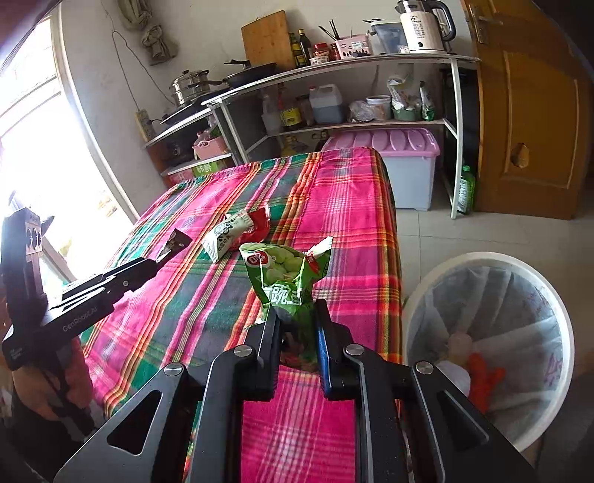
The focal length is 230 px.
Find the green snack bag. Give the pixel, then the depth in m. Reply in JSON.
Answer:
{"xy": [287, 279], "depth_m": 0.111}

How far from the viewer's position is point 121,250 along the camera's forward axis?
42.2 cm

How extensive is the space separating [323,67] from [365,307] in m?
0.87

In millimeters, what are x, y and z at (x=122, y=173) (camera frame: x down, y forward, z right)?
(-484, 1076, -1092)

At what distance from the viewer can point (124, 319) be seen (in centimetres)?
25.3

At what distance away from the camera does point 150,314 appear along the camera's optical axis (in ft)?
0.81

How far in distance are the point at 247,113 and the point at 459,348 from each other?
50.94 inches

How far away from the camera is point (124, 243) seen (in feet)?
1.46

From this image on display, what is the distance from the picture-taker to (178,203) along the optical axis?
494 mm

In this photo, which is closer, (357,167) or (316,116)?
(357,167)

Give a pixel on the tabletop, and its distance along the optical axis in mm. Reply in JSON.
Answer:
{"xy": [345, 208], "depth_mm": 284}

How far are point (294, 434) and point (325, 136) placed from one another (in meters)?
1.30

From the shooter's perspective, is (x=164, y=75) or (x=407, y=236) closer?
(x=407, y=236)

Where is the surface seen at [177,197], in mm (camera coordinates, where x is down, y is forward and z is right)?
(-138, 530, -309)

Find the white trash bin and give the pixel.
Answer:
[557, 316]

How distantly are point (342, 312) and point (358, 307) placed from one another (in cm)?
1.5

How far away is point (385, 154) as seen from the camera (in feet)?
2.70

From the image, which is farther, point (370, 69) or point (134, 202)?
point (134, 202)

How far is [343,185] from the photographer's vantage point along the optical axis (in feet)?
1.08

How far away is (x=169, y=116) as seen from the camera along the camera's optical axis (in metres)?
0.99
